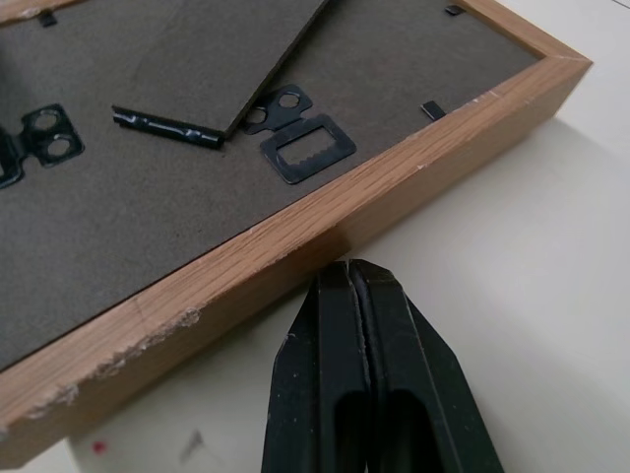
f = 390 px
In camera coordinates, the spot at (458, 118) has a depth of 10.2cm.
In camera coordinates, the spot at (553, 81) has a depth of 11.0cm.
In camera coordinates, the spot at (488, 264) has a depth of 11.3cm.
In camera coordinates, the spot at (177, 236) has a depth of 8.3cm.
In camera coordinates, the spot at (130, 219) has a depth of 8.5cm.
